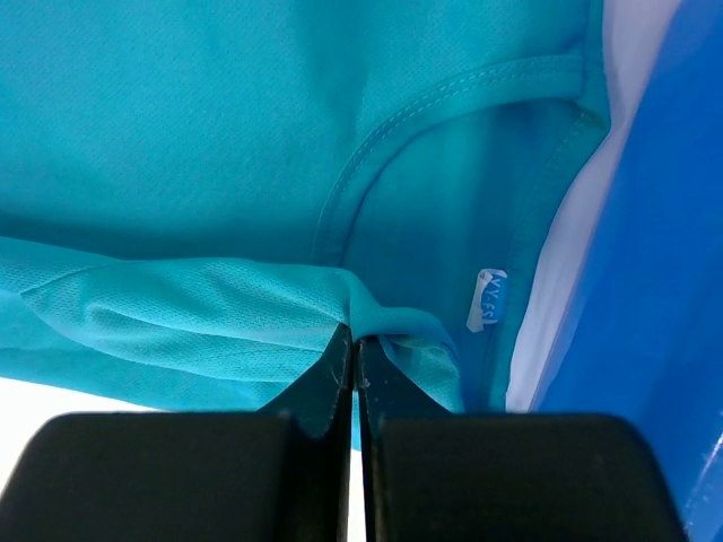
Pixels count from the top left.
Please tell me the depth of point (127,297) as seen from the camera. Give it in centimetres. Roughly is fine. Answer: 17 cm
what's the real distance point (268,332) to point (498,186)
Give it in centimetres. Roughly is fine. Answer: 11 cm
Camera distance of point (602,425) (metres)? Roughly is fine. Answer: 0.03 m
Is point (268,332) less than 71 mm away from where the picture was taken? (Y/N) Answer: N
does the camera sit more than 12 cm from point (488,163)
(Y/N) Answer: Y
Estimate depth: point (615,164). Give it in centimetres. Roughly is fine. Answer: 17 cm
